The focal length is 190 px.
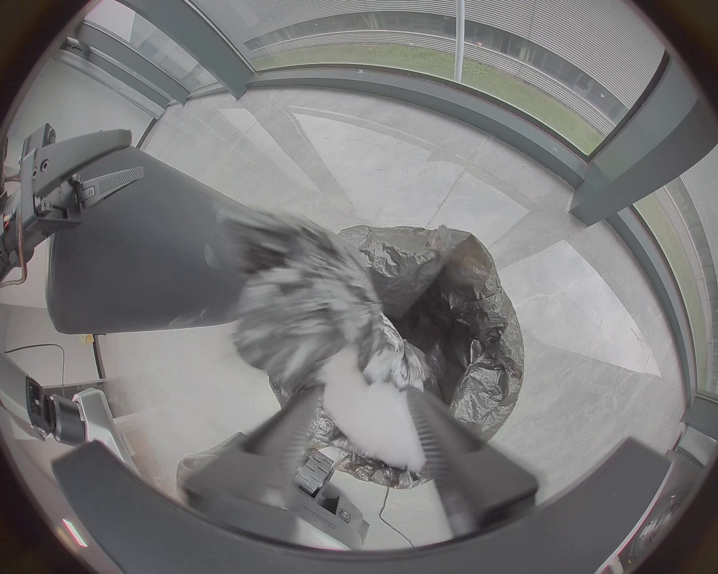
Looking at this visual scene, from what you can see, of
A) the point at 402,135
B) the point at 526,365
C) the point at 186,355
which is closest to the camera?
the point at 526,365

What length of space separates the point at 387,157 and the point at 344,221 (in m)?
0.20

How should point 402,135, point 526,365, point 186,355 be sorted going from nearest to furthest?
point 526,365, point 402,135, point 186,355

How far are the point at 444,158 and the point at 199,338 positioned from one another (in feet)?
3.03

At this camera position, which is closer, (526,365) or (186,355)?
(526,365)

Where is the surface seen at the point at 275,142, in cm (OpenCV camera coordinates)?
(-27.8, -48.3, 52.3)

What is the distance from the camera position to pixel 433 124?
39.1 centimetres

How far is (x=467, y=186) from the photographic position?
1.192 feet

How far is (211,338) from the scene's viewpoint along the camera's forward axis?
0.54m

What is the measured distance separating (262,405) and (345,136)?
790mm

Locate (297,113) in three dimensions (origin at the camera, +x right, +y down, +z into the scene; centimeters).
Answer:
(-21.1, -60.4, 51.4)

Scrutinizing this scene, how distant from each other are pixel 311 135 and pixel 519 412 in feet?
2.93

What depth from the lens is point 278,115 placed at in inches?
21.32

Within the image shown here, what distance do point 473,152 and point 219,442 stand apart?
1219mm

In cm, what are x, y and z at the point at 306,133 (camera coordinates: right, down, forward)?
(-16.2, -47.4, 49.1)

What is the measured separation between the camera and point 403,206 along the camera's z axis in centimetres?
39.9

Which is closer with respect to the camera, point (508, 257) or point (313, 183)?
point (508, 257)

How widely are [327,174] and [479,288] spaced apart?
1.550 ft

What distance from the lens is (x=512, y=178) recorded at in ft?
1.10

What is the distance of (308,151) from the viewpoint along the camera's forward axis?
1.576 ft

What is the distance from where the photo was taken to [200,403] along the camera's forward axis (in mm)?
543

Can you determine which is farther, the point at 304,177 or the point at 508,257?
the point at 304,177

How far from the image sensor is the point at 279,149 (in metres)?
0.51
